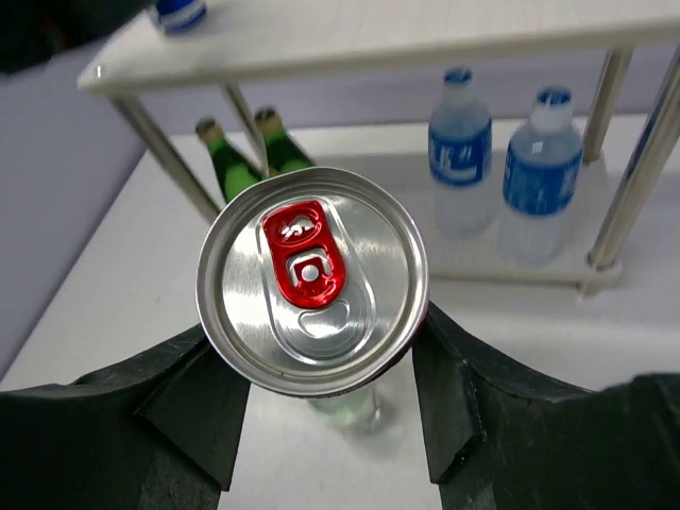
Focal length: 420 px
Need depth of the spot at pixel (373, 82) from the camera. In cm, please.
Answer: The spot at pixel (373, 82) sits about 69.7 centimetres away.
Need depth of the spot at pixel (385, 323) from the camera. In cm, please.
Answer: The spot at pixel (385, 323) sits about 8.8 centimetres away.
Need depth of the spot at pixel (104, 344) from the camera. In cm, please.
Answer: The spot at pixel (104, 344) sits about 64.0 centimetres away.
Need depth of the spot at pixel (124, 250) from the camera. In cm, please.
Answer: The spot at pixel (124, 250) sits about 74.9 centimetres away.
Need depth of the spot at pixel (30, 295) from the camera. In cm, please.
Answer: The spot at pixel (30, 295) sits about 69.2 centimetres away.
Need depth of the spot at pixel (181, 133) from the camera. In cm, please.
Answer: The spot at pixel (181, 133) sits about 90.2 centimetres away.
